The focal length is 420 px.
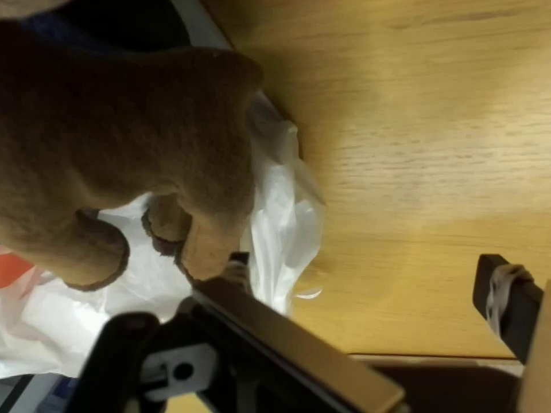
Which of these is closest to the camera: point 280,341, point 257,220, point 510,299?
point 280,341

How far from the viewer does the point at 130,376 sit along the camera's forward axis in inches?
3.41

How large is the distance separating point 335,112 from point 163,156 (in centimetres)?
8.4

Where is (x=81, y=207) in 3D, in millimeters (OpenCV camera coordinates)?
(-63, 0, 139)

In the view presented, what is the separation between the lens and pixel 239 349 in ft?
0.31

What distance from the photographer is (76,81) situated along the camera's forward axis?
12.5 centimetres

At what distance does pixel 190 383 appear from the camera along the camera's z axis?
0.11 metres

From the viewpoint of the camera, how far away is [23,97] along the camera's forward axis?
114mm

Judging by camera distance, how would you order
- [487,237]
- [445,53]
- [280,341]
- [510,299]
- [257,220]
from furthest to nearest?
[487,237]
[257,220]
[445,53]
[510,299]
[280,341]

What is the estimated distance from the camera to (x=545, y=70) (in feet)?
0.49

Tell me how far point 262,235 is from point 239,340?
0.10m

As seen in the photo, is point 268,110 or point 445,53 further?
point 268,110

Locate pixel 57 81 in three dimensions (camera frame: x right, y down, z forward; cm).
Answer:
(-6.2, -3.5, 12.1)

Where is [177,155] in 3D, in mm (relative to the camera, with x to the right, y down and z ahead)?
(-33, -17, 143)

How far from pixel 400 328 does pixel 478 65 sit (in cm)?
20.7

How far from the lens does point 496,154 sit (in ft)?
0.59

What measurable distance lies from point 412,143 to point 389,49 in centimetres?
4.6

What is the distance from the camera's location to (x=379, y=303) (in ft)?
0.96

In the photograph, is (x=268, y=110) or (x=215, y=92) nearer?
(x=215, y=92)

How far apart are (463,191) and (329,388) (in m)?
0.15

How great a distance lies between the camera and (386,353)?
341mm

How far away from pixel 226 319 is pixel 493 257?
103 millimetres

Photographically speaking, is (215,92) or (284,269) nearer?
(215,92)
